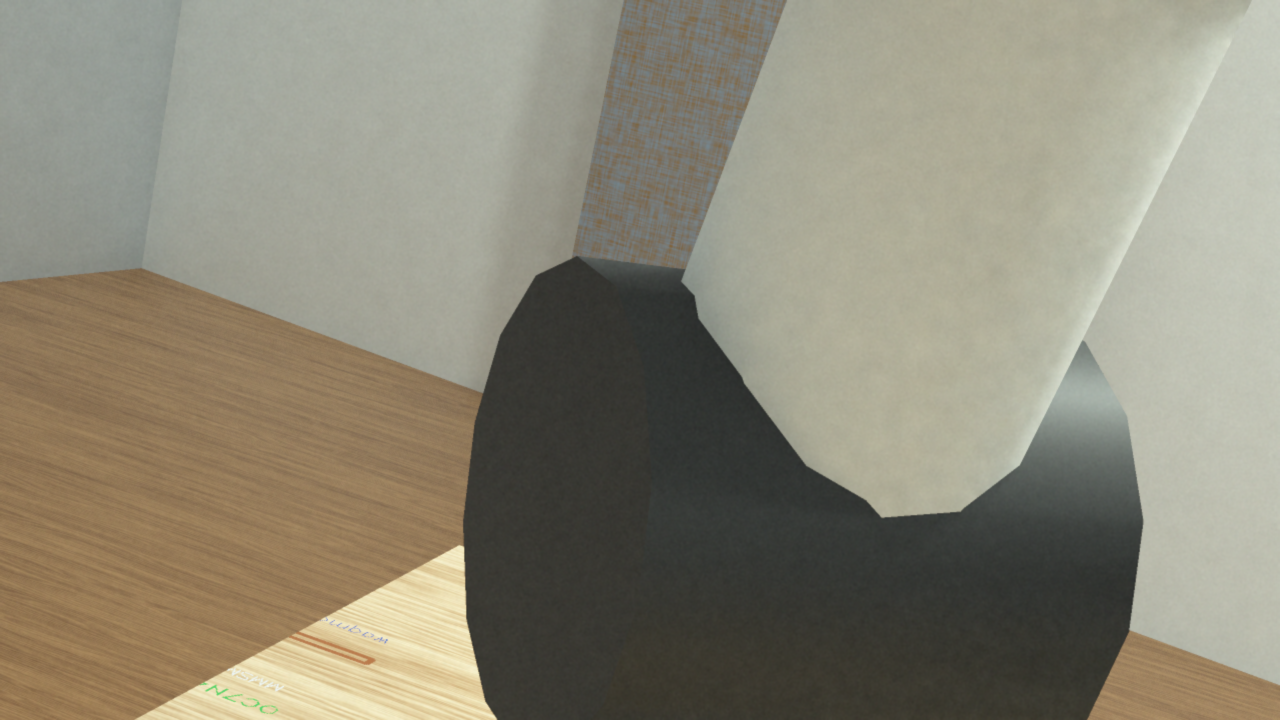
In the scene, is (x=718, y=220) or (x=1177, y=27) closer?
(x=1177, y=27)

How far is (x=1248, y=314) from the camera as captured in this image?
3473 mm

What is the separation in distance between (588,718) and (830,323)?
0.086 m

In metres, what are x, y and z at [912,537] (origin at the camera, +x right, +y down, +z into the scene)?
(0.051, 0.033, 0.393)

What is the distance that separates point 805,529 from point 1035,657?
0.199ft

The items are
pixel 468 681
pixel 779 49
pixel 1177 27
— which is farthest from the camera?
pixel 468 681

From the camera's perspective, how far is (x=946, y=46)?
346mm

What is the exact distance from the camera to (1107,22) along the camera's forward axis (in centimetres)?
33.9

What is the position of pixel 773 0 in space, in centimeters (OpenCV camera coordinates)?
(23.0, -61.8, 359.4)

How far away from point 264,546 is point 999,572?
284.9cm

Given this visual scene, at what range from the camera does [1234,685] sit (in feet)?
11.363

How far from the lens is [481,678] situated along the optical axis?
0.440 m

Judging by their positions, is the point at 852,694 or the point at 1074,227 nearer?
the point at 1074,227

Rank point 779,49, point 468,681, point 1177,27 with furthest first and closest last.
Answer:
1. point 468,681
2. point 779,49
3. point 1177,27

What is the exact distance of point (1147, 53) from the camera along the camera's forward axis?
34.5cm

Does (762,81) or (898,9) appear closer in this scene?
(898,9)

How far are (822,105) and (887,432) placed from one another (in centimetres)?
6.1

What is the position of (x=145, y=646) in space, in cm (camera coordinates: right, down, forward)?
(-64.6, 37.4, 272.9)

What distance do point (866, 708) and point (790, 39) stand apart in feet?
0.423

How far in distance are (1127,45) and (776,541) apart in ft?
0.355

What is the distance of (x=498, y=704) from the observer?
430 mm

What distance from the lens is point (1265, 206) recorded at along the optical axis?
344.0 centimetres

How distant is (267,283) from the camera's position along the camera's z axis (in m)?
4.508
